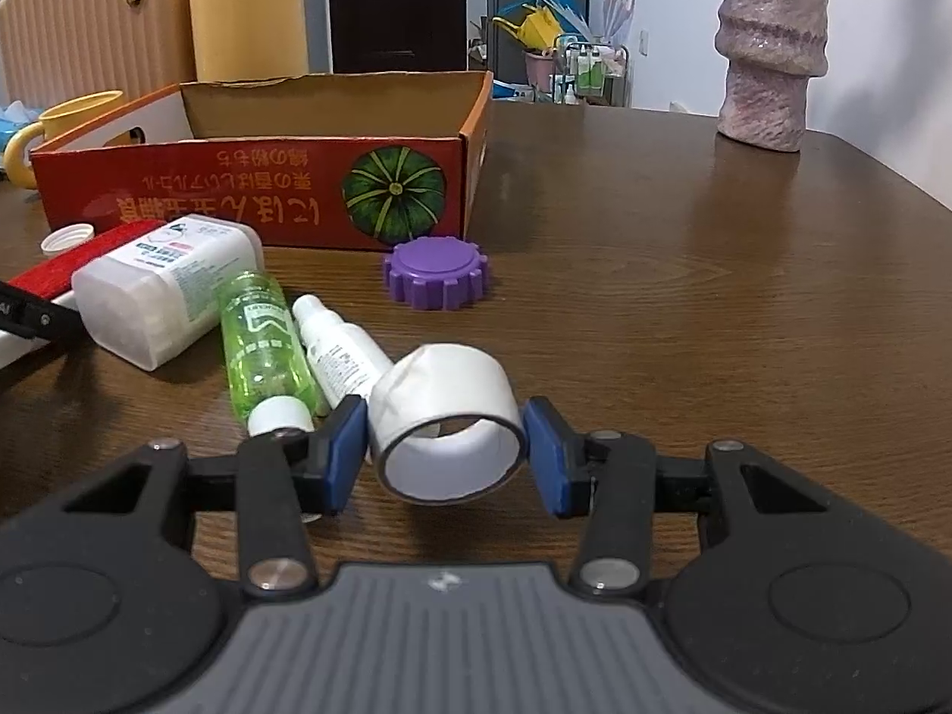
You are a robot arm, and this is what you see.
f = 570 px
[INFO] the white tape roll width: 3.6 centimetres
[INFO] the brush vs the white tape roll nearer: the white tape roll
